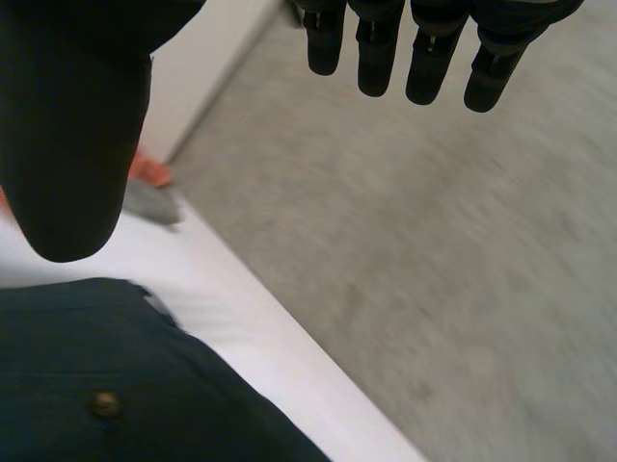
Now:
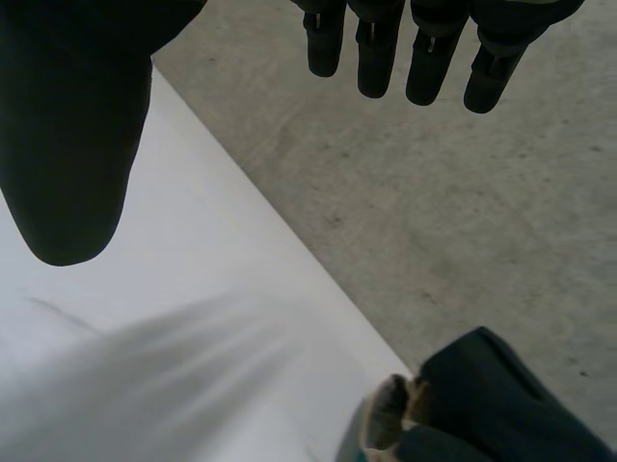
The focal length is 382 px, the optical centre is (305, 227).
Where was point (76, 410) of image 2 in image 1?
out of view
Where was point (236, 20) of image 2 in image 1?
[290, 184]
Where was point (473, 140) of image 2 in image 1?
[577, 283]
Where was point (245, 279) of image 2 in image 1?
out of view
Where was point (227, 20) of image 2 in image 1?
[280, 185]
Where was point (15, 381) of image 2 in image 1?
out of view
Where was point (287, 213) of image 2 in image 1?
[366, 383]
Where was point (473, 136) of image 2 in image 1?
[576, 279]
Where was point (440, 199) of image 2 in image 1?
[552, 359]
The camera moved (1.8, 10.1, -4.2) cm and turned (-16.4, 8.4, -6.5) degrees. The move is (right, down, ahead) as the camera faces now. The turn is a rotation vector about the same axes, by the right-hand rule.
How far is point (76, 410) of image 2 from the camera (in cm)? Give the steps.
In image 1: out of view, so can't triangulate
Depth ≈ 19.1 cm
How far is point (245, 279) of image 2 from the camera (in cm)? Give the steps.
In image 1: out of view, so can't triangulate
Depth ≈ 42.3 cm
